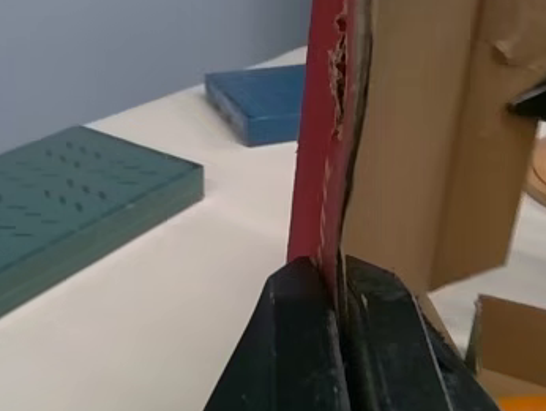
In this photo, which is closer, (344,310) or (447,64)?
(344,310)

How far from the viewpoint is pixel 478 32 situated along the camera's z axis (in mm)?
277

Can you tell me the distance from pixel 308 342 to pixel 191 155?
52.7 cm

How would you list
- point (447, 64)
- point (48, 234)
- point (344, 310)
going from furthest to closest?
point (48, 234)
point (447, 64)
point (344, 310)

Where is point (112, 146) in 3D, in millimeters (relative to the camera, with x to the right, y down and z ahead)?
(-138, -51, 537)

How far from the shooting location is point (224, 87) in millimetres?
664

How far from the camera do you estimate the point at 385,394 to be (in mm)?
62

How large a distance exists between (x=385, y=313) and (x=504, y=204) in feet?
0.902

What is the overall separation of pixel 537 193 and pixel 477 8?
0.929 ft

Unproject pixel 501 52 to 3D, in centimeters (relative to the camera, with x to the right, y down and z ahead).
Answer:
(10.3, -6.8, 28.0)

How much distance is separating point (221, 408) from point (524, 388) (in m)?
0.296

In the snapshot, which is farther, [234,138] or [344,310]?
[234,138]

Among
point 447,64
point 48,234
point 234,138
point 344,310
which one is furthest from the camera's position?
point 234,138

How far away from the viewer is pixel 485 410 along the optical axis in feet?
0.207

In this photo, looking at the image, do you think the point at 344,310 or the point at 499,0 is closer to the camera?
the point at 344,310

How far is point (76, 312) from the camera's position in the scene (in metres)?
0.386

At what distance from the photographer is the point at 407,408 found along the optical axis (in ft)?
0.200

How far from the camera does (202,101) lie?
0.707 m

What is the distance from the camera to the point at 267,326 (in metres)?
0.073

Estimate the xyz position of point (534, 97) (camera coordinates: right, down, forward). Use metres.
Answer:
(0.125, -0.052, 0.297)

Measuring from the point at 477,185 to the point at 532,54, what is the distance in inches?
2.68

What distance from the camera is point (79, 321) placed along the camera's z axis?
14.90 inches
